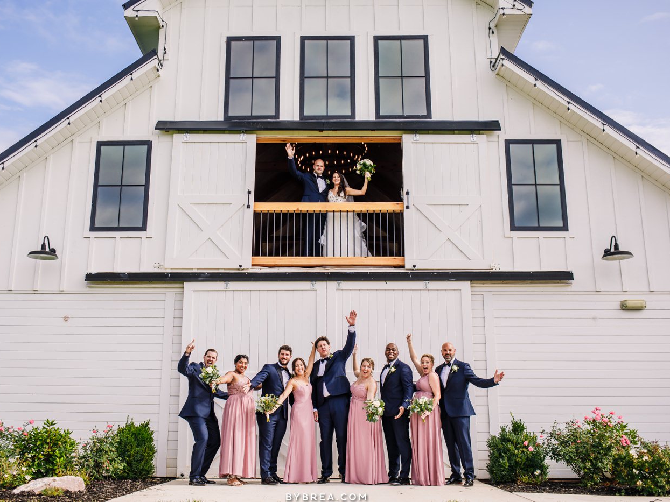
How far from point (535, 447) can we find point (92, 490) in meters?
5.96

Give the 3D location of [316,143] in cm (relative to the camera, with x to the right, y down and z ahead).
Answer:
(-36, -215, 1288)

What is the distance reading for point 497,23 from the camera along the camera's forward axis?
38.0 feet

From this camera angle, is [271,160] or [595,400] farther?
[271,160]

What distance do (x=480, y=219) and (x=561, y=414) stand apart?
333 cm

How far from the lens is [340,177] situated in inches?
461

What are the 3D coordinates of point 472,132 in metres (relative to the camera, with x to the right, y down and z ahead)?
(2.36, -2.05, 11.13)

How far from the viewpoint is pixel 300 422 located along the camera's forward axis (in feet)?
28.6

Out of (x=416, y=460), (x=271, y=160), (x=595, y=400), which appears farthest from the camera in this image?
(x=271, y=160)

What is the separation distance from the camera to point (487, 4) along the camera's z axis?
1178cm

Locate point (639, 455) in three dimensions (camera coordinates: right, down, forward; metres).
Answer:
(3.93, 2.65, 8.39)

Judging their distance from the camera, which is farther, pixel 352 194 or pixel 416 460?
pixel 352 194

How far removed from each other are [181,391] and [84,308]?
2.21 m

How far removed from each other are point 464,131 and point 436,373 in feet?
14.4

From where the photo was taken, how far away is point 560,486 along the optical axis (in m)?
9.00

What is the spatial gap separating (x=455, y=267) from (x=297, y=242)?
4825 mm

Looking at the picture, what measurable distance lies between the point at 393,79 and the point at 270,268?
159 inches

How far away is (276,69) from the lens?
37.7 feet

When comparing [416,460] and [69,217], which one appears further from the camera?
[69,217]

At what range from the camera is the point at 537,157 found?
11087 mm

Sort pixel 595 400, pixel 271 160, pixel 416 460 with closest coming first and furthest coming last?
pixel 416 460 < pixel 595 400 < pixel 271 160

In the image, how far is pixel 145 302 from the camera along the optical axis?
10615 mm

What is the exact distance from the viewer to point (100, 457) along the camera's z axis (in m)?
9.00
